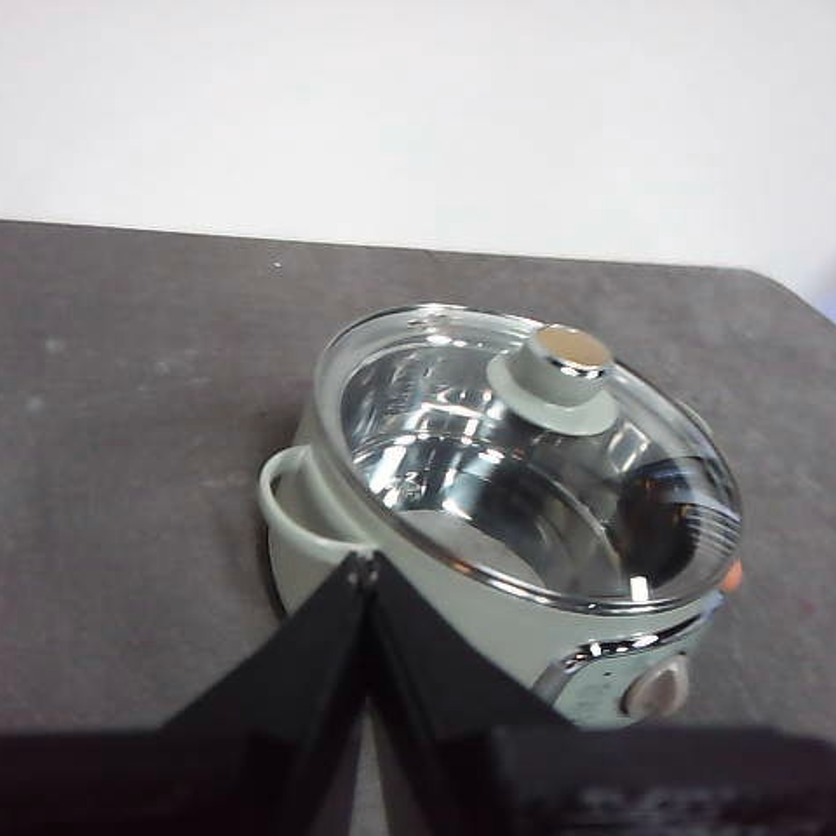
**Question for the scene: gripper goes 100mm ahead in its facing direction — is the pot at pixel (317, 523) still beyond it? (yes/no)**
Yes.

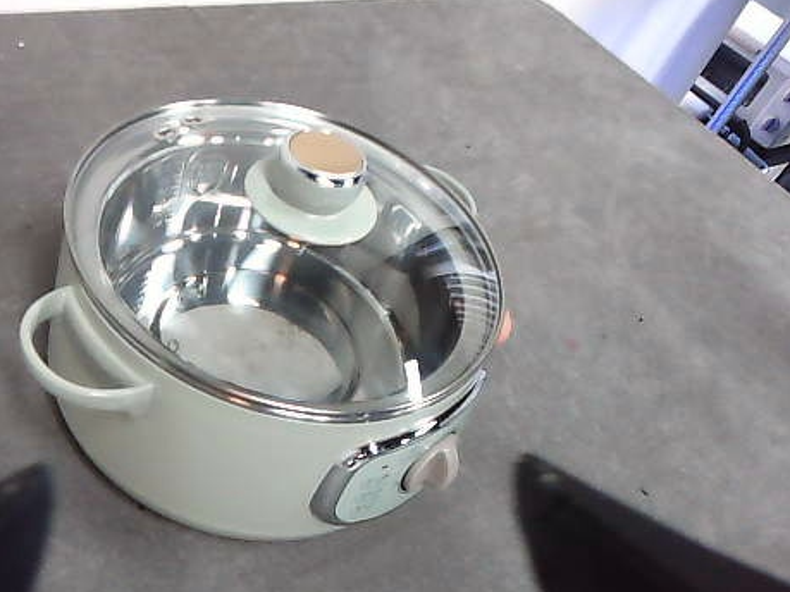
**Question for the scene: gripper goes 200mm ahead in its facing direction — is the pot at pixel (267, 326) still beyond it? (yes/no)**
Yes.

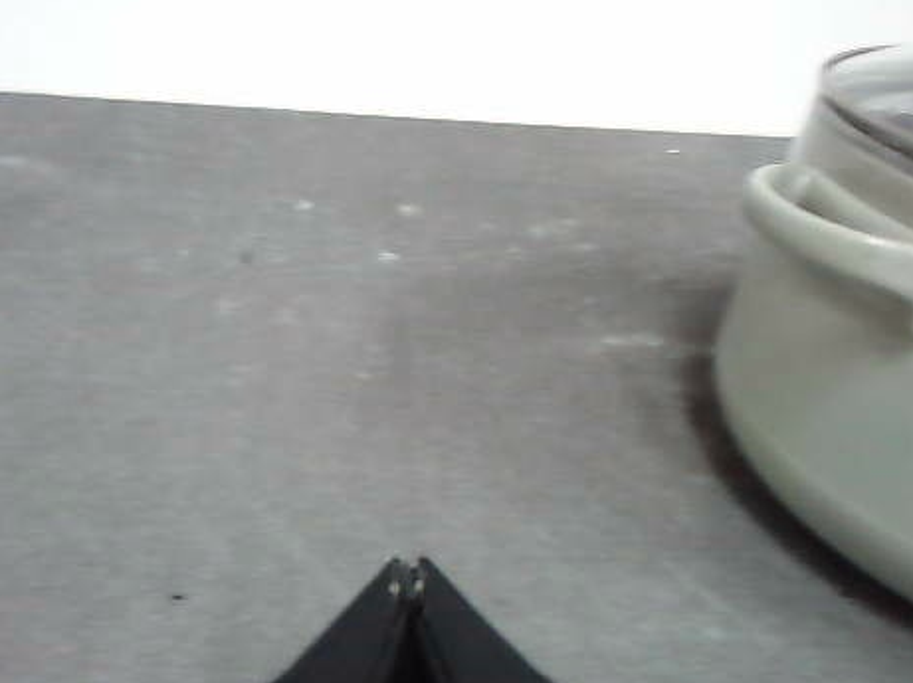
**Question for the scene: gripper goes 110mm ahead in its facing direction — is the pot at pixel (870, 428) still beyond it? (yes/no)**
Yes.

